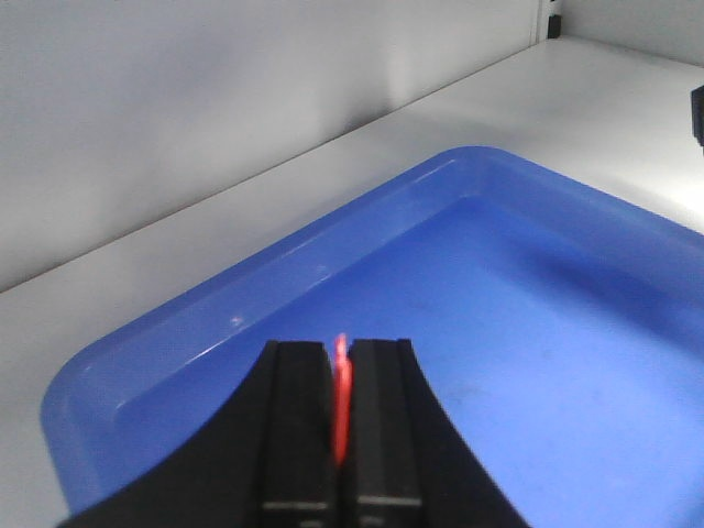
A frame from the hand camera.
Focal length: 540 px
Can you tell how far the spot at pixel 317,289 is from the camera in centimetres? 34.0
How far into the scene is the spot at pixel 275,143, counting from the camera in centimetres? 48.0
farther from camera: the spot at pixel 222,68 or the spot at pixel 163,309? spot at pixel 222,68
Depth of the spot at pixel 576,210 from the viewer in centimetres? 33.2
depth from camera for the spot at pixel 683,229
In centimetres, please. 29.5
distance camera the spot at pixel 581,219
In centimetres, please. 33.1
